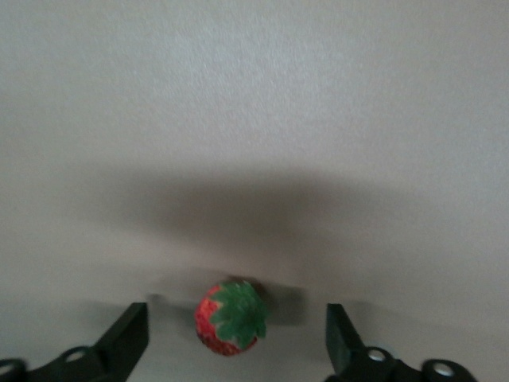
Report fingertip-to-strawberry at (231,317) range. Answer in cm. Just the number.

3.0

